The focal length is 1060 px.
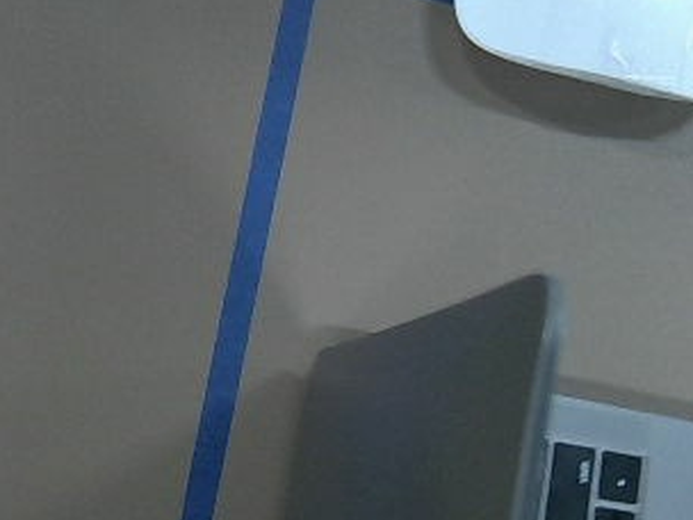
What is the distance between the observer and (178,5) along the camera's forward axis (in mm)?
334

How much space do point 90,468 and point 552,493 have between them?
0.150 meters

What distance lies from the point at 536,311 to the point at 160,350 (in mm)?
147

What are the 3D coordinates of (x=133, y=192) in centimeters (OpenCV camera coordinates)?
(-6.4, -2.0, 32.3)

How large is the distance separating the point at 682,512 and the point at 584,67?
0.154 metres

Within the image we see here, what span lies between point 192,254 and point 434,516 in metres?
0.133

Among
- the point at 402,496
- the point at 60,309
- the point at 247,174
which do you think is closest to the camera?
the point at 402,496

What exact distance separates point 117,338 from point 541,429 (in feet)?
0.516

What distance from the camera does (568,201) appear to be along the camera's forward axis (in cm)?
36.4

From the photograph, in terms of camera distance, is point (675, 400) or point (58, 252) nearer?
point (58, 252)

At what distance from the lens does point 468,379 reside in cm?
22.8

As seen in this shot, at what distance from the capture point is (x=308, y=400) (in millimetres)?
328

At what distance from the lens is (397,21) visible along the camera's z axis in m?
0.354

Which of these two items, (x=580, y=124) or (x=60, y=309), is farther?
(x=580, y=124)

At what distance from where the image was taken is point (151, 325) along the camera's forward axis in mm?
319

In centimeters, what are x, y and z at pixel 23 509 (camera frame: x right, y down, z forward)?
(-9.4, 7.2, 30.1)

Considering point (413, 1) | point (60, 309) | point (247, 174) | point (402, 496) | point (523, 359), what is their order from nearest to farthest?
point (523, 359)
point (402, 496)
point (60, 309)
point (247, 174)
point (413, 1)

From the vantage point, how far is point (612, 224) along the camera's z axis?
1.209ft

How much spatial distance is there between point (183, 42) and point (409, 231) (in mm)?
92

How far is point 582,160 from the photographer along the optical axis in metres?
0.368

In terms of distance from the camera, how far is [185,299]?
0.323 meters

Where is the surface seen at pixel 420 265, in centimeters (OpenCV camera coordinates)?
(2.4, 0.2, 34.6)

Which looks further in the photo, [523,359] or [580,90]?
[580,90]
